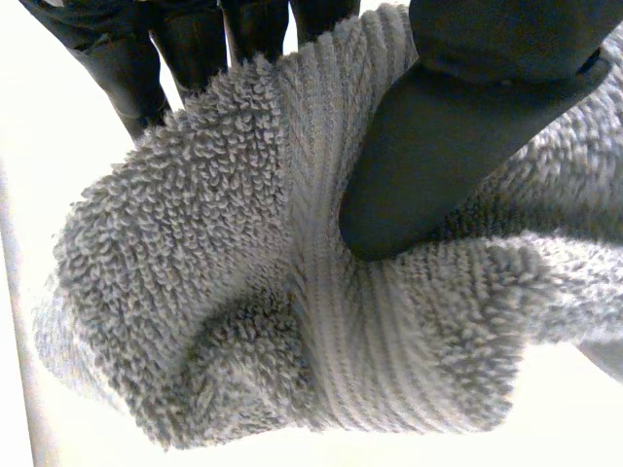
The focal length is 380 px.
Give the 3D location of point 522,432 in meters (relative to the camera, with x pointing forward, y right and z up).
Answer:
(0.560, 0.310, -0.290)

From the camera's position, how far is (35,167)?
566 millimetres

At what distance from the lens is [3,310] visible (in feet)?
1.712

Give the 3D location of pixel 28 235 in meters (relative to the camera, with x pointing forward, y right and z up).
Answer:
(0.548, -0.411, 0.001)

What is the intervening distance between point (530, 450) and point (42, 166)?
834mm

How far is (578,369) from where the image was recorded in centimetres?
58.4

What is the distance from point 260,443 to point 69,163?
496mm

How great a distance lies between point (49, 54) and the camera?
1.951 feet

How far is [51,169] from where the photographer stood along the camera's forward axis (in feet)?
1.863

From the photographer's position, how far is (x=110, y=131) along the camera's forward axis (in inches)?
23.06

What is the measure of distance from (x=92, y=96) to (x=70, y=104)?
35 millimetres

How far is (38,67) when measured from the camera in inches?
23.24

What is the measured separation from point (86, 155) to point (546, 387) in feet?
2.574

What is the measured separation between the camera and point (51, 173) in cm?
56.7

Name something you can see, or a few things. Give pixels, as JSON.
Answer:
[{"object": "towel", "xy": [253, 291]}]
